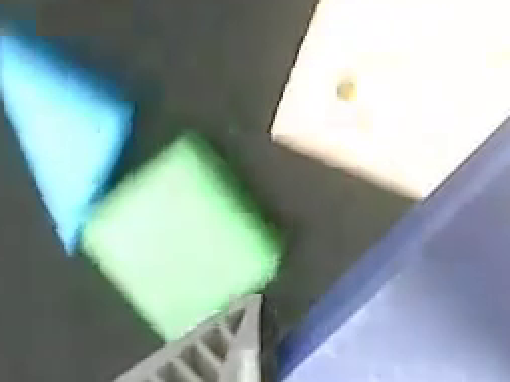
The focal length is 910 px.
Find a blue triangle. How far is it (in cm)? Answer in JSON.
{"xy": [69, 117], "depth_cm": 20.3}
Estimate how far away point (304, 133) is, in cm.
20.3
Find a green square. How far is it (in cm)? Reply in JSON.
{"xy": [177, 236], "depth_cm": 21.0}
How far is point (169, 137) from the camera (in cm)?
21.0
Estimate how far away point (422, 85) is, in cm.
19.6
